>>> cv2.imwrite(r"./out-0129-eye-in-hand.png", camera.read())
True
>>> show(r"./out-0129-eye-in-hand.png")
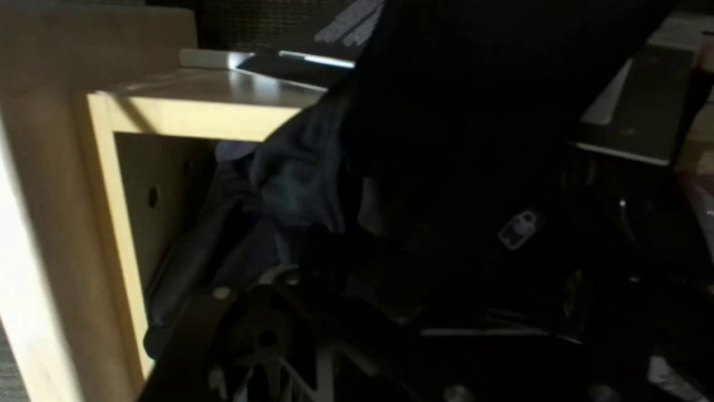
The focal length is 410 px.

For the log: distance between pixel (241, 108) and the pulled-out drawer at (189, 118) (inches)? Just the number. 0.7
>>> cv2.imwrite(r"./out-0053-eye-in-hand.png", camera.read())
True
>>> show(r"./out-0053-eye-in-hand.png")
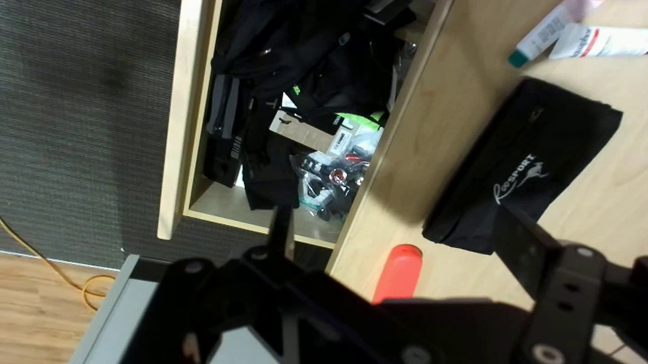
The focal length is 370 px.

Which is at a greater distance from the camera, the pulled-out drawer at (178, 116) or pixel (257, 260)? pulled-out drawer at (178, 116)
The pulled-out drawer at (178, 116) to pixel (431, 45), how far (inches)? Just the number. 11.0
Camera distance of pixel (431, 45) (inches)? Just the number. 10.8
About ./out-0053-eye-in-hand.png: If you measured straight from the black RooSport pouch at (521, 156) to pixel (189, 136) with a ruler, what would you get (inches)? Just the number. 13.9
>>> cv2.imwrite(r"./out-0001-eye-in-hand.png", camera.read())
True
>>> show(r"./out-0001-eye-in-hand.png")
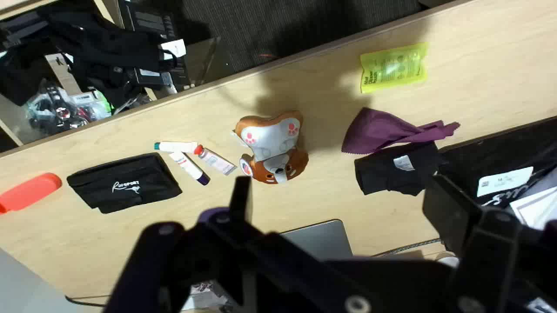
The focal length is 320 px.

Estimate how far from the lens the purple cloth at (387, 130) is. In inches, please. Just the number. 20.7
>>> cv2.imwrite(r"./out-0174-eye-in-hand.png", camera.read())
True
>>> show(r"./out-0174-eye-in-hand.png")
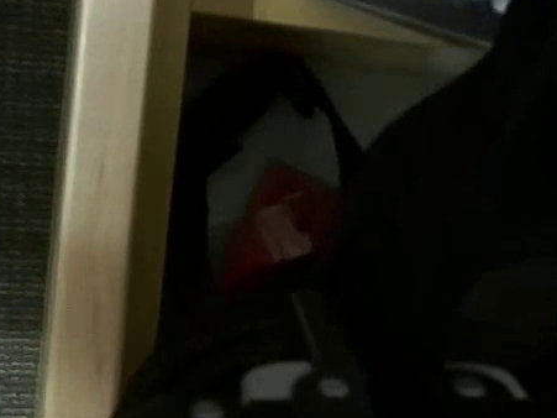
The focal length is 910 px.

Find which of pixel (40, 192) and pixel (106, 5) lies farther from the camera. pixel (40, 192)
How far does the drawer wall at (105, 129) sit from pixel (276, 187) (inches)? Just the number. 5.0
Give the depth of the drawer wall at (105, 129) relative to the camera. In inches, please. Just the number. 8.8
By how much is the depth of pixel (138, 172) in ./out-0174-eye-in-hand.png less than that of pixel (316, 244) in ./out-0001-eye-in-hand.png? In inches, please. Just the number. 19.3
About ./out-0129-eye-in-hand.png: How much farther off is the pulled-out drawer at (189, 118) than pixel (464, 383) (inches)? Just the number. 2.5
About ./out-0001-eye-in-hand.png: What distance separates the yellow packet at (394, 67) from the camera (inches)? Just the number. 18.2
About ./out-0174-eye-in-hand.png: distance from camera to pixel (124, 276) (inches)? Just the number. 9.0
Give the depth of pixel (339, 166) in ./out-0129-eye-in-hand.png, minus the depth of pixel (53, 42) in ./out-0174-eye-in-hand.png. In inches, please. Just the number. -29.1
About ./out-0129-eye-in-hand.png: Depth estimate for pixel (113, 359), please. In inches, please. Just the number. 6.5
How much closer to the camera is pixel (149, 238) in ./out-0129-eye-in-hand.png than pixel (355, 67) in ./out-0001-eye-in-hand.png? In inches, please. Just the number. 12.3
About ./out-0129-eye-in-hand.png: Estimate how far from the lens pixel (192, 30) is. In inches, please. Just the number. 8.8
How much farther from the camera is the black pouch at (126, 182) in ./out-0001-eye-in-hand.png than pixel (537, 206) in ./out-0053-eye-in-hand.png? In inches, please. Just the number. 8.8
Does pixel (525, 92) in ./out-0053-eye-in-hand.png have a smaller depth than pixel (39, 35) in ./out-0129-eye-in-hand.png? no
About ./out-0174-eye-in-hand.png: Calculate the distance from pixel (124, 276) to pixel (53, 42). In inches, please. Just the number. 26.9
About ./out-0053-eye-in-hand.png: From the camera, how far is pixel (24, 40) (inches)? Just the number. 39.3
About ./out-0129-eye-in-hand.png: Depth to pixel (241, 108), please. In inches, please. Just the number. 5.3
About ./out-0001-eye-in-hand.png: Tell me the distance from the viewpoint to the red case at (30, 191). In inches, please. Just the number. 22.4
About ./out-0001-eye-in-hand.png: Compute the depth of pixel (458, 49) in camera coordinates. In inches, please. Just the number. 18.3
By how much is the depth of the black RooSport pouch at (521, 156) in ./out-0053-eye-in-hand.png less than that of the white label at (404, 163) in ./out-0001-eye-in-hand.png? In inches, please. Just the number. 8.5
